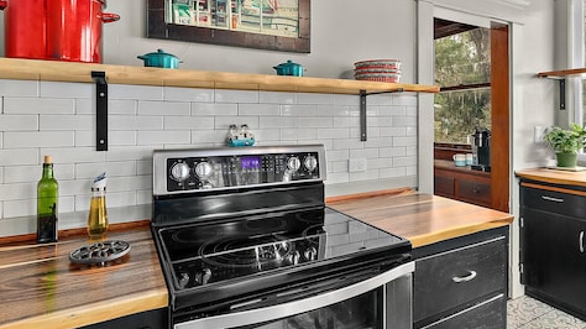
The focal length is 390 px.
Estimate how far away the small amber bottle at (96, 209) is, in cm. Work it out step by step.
Edges: (98, 174), (98, 238)
Actual span ~ 22.6 cm
Apparent span = 238 - 174 = 64 px
Depth = focal length * actual span / apparent span = 390 * 22.6 / 64 = 137.7 cm
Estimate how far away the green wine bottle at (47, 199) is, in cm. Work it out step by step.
Edges: (47, 155), (47, 243)
Actual span ~ 30.0 cm
Apparent span = 243 - 155 = 88 px
Depth = focal length * actual span / apparent span = 390 * 30.0 / 88 = 133.0 cm
